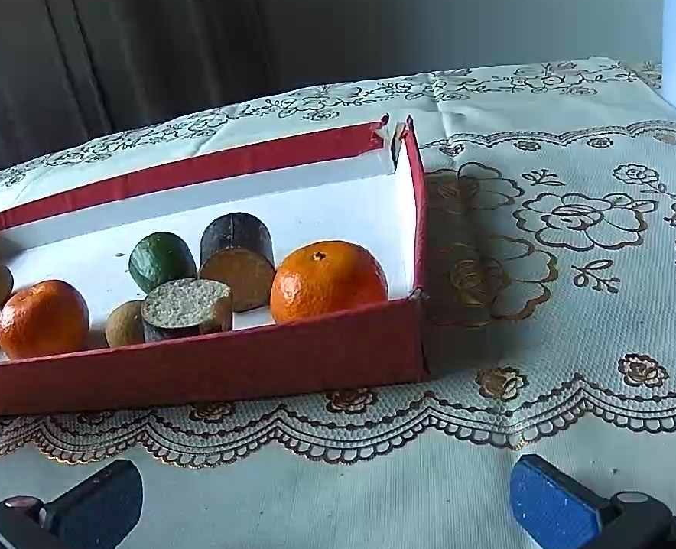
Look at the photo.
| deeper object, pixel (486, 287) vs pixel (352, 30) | pixel (352, 30) |
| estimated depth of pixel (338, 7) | 115.7 centimetres |
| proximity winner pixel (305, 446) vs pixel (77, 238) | pixel (305, 446) |
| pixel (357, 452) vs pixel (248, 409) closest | pixel (357, 452) |
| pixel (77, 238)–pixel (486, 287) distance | 27.9 centimetres |
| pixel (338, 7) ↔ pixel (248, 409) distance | 114.8 centimetres |
